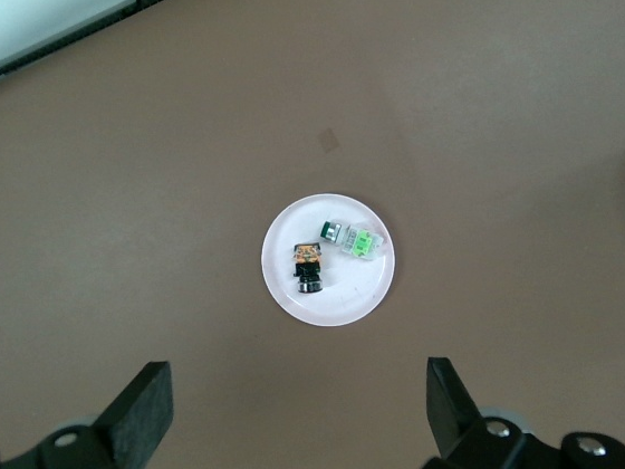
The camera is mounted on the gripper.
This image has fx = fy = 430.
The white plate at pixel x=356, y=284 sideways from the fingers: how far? Right: 1.8 in
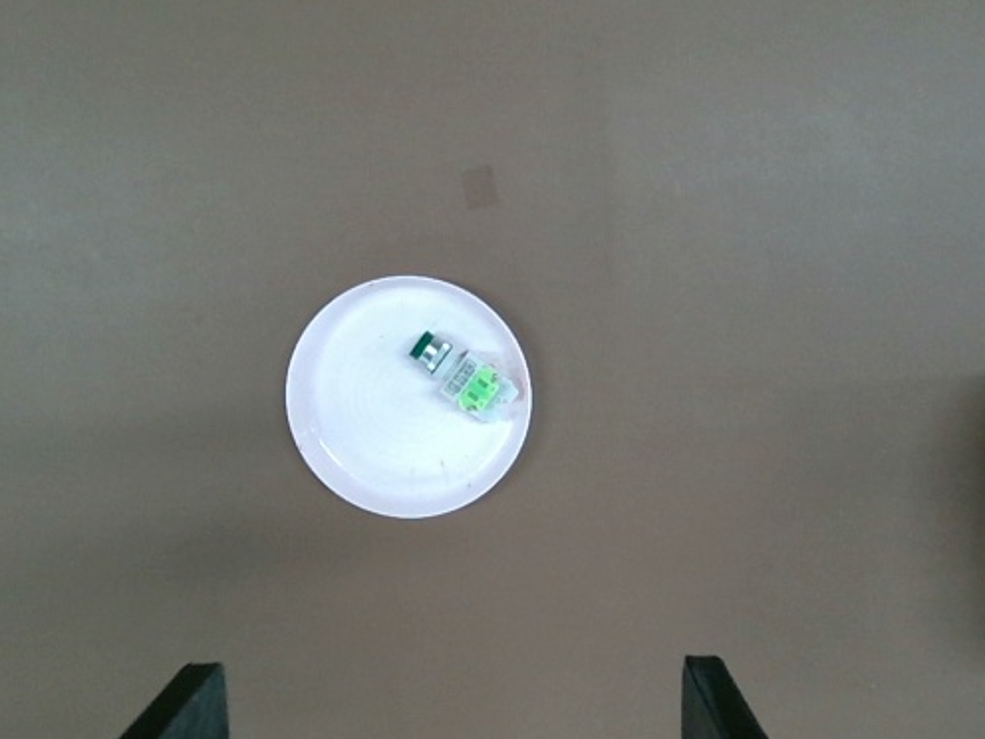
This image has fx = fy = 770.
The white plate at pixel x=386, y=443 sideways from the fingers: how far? Left: 3.3 in
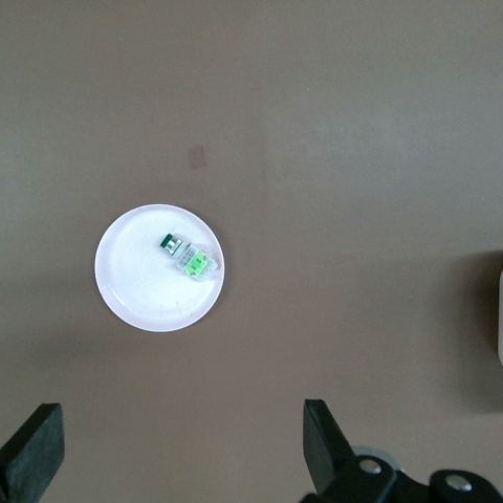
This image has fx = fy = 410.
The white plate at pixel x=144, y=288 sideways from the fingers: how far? Left: 3.5 in
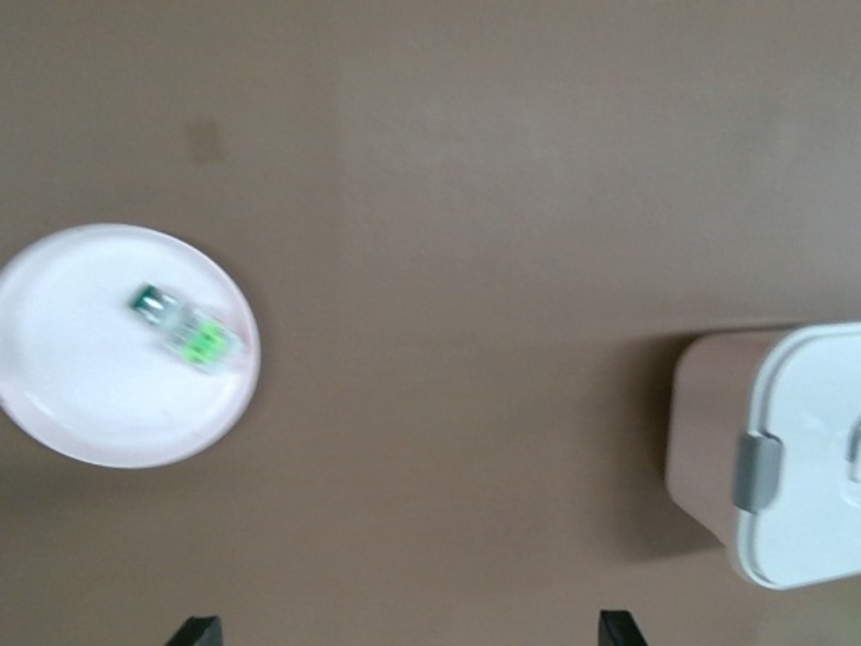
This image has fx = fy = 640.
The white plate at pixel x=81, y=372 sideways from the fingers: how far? Left: 10.7 in
